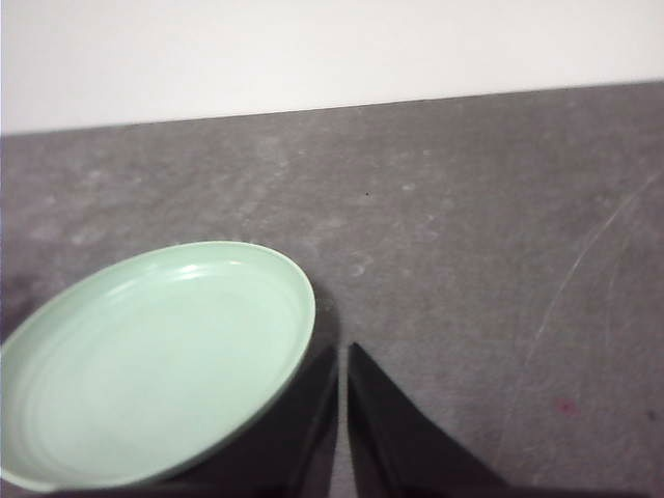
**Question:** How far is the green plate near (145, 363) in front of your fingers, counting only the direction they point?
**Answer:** 15.2 cm

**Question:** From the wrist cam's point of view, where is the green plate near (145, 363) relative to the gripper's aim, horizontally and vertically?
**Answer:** 12.6 cm left, then 10.7 cm down

